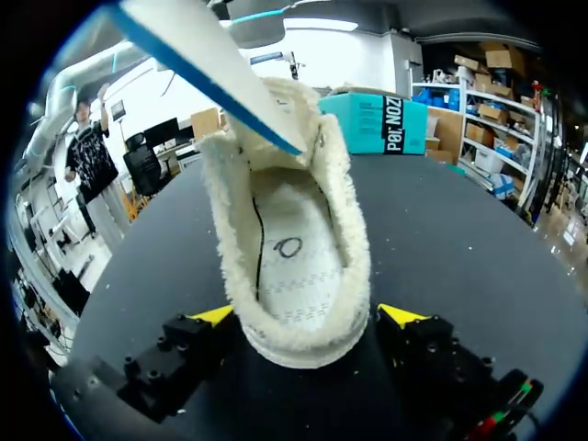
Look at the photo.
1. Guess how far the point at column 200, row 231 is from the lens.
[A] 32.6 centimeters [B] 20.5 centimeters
B
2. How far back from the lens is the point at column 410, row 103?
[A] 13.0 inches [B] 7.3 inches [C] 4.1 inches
A
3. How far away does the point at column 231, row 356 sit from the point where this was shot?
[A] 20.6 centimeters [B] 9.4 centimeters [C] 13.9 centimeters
B
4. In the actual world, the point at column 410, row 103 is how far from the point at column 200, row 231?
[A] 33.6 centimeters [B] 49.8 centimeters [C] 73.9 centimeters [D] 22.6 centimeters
B
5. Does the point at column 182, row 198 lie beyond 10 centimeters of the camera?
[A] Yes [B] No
A
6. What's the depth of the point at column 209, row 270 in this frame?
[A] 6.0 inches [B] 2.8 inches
A
